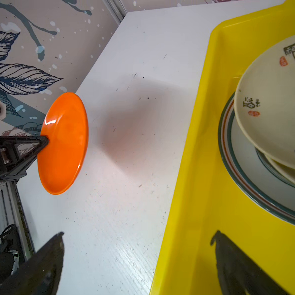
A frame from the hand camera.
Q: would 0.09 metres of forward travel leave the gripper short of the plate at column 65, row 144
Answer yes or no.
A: Yes.
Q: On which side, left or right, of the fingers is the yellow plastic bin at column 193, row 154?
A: Right.
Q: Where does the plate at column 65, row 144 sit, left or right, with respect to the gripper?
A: Left.
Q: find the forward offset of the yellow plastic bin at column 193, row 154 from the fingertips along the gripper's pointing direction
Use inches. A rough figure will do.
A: Around 4 inches.
